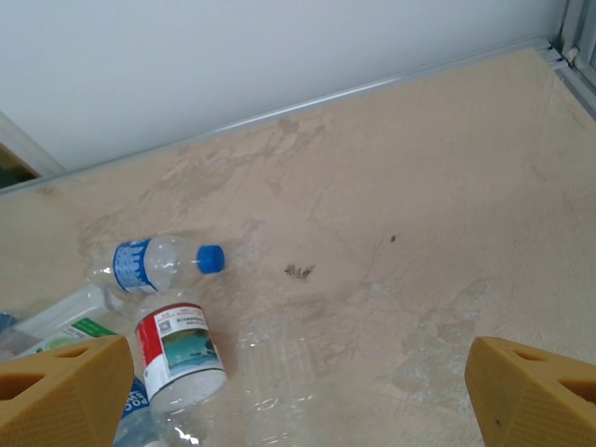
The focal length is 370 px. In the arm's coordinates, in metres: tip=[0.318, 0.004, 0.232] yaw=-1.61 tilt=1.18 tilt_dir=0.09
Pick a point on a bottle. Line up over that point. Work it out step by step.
Bottle: at (162, 263)
Going straight down, the gripper lands: below the image
Error right in the image ≈ -0.206 m
Error up in the image ≈ 0.177 m
Image right, in the arm's axes = (cos(yaw), sin(yaw)) = (cos(-1.61), sin(-1.61)) = (-0.039, -0.999)
Image up, in the arm's axes = (-sin(yaw), cos(yaw)) = (0.999, -0.039)
Move = error right × image right + error up × image up = -0.206 × (-0.039, -0.999) + 0.177 × (0.999, -0.039) = (0.185, 0.199) m
Target = tip + move = (0.318, 0.004) + (0.185, 0.199) = (0.503, 0.203) m
Length of the move = √(0.185² + 0.199²) = 0.272 m
Lined up already (within 0.02 m)? 0.272 ≥ 0.02, so no
